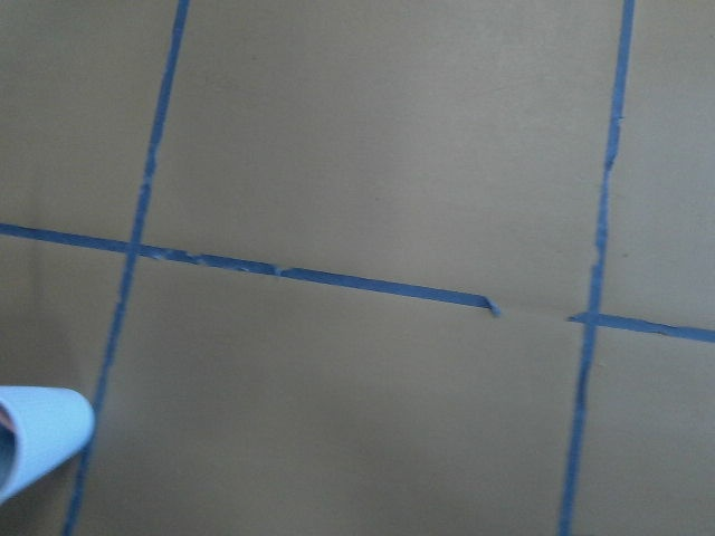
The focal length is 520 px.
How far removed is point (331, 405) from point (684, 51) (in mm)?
440

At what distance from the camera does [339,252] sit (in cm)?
44.4

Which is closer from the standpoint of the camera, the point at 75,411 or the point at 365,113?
the point at 75,411

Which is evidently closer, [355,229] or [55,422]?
[55,422]

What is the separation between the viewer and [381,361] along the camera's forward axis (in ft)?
1.42

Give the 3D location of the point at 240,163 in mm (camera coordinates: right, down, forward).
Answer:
(-104, -91, 455)

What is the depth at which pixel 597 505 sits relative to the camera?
1.361ft

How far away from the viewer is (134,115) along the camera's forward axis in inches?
18.19

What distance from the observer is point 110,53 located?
0.47m

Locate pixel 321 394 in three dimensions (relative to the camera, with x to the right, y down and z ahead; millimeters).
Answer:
(-31, 107, 430)

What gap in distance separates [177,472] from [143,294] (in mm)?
151

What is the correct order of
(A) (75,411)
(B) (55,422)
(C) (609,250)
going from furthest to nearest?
(C) (609,250) > (A) (75,411) > (B) (55,422)

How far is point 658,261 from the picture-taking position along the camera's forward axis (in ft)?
1.43

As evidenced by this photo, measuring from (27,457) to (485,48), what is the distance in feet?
1.55

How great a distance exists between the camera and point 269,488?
1.386ft

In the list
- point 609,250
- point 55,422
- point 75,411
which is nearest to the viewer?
point 55,422

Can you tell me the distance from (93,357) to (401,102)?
1.134ft

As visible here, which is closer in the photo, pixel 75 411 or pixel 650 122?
pixel 75 411

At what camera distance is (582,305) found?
434mm

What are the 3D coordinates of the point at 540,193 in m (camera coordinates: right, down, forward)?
(0.156, -0.063, 0.446)

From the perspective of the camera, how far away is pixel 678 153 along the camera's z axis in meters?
0.45

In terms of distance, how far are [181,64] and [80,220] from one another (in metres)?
0.17
